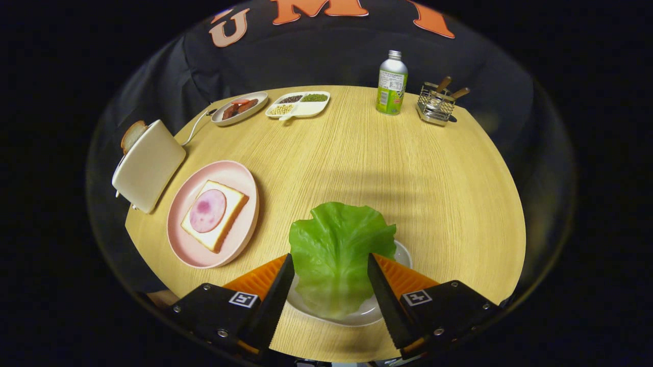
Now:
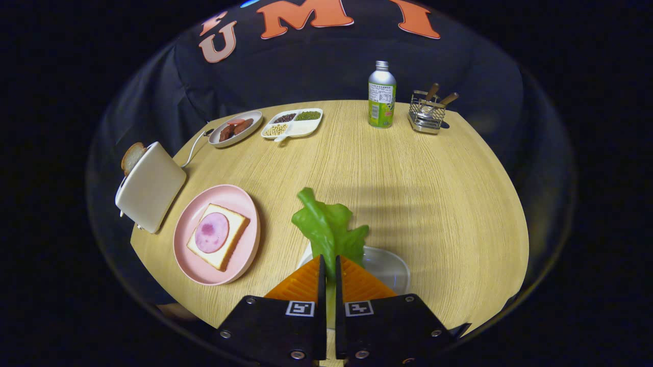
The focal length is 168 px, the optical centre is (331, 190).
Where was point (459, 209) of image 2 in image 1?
[463, 201]
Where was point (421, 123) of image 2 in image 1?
[429, 114]
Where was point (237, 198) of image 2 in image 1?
[237, 174]
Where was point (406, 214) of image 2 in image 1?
[410, 201]
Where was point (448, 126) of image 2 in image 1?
[455, 120]
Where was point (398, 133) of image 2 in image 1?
[406, 121]
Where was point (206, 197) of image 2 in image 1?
[205, 173]
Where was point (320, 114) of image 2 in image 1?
[327, 97]
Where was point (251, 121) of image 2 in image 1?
[256, 101]
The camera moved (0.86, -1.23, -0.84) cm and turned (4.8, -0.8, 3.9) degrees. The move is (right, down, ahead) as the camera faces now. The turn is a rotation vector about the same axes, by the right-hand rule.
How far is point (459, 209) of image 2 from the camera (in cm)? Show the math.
Same point in image 1: (463, 201)
Lens distortion: too large to triangulate
Estimated depth ≈ 21.3 cm
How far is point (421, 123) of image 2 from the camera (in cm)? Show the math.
Same point in image 1: (429, 114)
Lens distortion: too large to triangulate
Estimated depth ≈ 31.8 cm
